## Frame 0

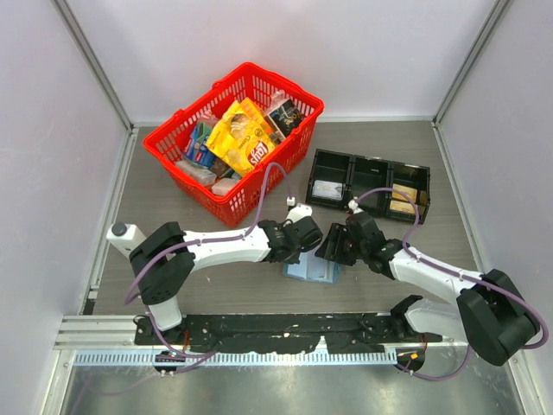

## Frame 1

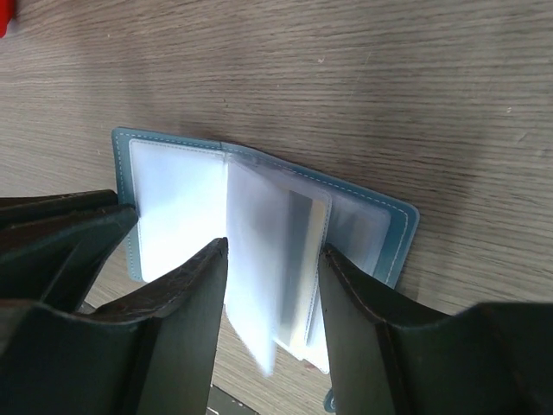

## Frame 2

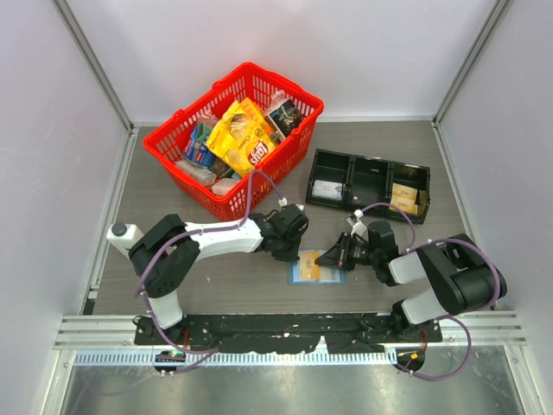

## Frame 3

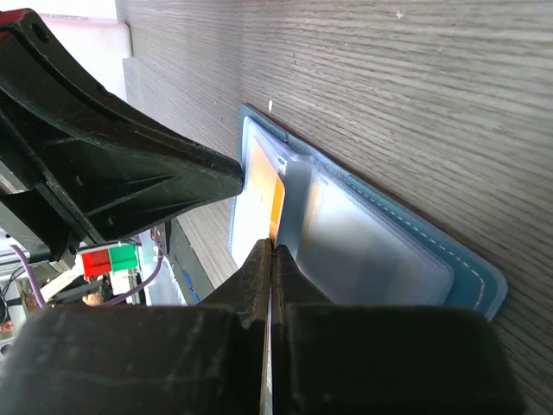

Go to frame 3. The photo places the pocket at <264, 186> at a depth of 16 centimetres.
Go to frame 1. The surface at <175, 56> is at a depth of 18 centimetres.
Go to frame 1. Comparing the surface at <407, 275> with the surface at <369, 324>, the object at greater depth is the surface at <407, 275>.
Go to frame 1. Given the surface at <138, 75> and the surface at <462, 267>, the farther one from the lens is the surface at <138, 75>.
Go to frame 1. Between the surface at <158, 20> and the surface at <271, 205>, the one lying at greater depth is the surface at <158, 20>.
